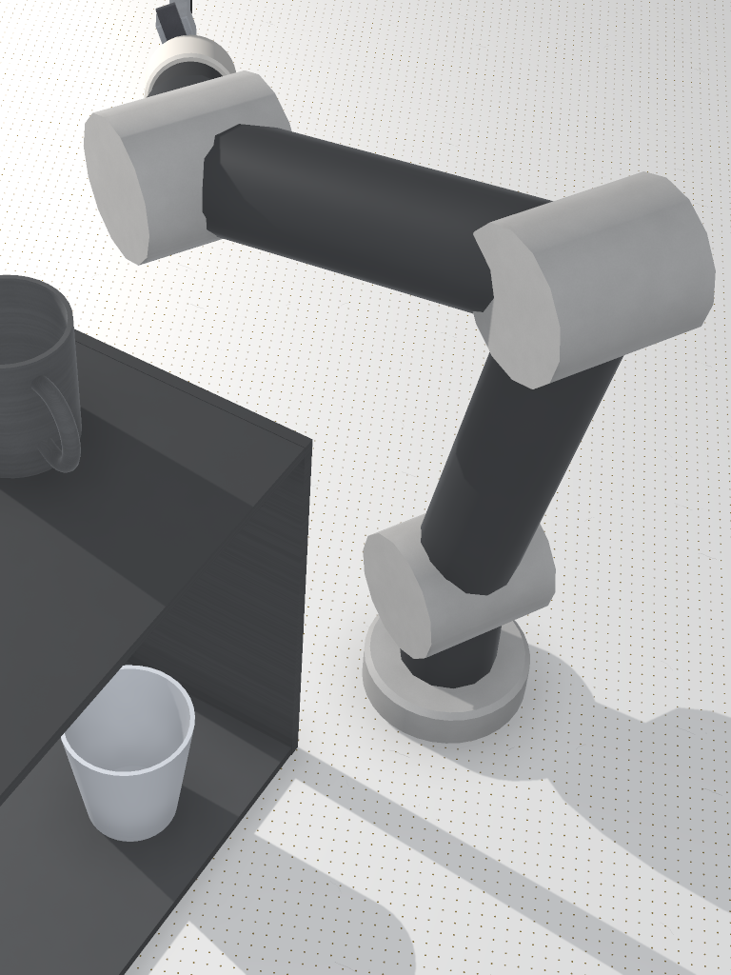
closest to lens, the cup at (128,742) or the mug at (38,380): The mug.
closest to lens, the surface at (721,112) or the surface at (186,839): The surface at (186,839).
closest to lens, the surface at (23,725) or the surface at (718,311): The surface at (23,725).
